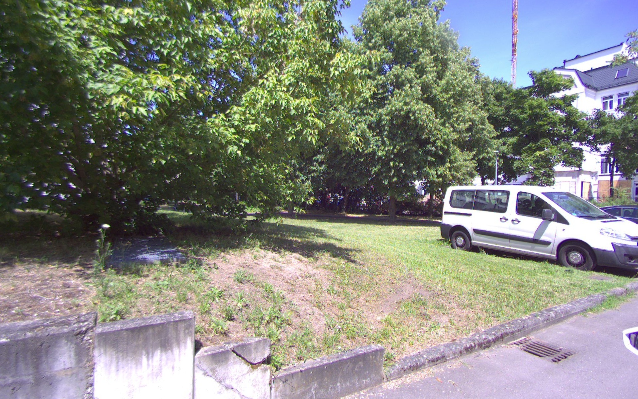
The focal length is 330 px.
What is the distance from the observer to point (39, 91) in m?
3.09

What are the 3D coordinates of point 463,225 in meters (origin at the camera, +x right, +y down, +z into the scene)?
(4.16, 0.66, 9.57)

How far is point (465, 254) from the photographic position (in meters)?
7.65

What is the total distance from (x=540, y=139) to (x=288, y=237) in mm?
21496

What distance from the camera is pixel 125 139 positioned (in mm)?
4044

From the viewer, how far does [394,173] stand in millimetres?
16706

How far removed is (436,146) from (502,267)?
1114 centimetres

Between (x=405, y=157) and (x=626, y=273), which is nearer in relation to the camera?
(x=626, y=273)

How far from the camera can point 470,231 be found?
940cm

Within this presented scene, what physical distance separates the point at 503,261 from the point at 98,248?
7.37 m

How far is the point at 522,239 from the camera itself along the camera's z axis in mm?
8072

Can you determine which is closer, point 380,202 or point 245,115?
point 245,115

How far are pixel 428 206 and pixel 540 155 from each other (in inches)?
313

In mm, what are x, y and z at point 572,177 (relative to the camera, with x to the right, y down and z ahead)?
(35388, -3334, 46070)

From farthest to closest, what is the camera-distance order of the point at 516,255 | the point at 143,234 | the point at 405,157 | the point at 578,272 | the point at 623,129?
the point at 623,129, the point at 405,157, the point at 516,255, the point at 578,272, the point at 143,234

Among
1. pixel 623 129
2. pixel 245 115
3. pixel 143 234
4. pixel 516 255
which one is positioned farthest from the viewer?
pixel 623 129

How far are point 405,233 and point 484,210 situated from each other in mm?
3595

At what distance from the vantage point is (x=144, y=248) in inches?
160

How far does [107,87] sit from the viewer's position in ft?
8.71

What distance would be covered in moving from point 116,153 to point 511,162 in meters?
23.7

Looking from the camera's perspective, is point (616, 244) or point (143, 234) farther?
point (616, 244)

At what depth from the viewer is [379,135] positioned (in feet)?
55.0

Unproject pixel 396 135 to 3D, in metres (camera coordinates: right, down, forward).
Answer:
(3.67, -3.14, 16.03)
